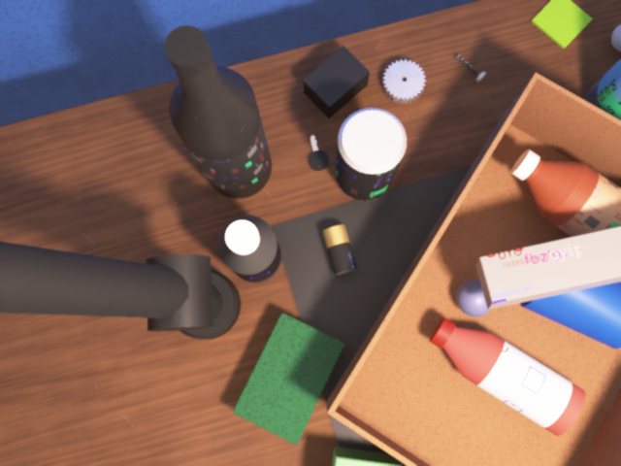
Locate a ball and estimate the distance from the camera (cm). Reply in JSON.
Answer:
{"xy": [472, 298], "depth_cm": 67.4}

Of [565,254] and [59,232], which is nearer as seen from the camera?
[565,254]

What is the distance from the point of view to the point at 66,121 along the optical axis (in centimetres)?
76.1

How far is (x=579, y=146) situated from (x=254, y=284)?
38.3cm

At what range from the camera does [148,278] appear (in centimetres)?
50.5

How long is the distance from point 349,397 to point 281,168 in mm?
265

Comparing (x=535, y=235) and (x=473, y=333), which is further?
(x=535, y=235)

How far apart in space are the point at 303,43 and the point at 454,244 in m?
0.503

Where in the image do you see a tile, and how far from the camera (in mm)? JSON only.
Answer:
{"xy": [562, 20], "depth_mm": 770}

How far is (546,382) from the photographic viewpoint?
64.4cm

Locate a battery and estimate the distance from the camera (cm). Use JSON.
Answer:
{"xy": [340, 249], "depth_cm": 70.1}

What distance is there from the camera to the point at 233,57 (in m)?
1.051

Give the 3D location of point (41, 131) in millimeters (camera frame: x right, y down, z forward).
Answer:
(-313, -118, 759)

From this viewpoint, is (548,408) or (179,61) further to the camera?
(548,408)

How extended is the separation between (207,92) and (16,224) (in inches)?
14.31

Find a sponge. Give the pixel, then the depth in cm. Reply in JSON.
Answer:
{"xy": [288, 379], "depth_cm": 67.0}

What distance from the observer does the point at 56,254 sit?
0.427 meters

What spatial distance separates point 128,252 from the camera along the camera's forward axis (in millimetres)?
732

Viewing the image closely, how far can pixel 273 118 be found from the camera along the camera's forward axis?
75.8 cm

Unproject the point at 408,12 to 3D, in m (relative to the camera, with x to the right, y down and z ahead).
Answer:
(0.161, -0.360, 1.063)

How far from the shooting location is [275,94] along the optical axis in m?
0.763
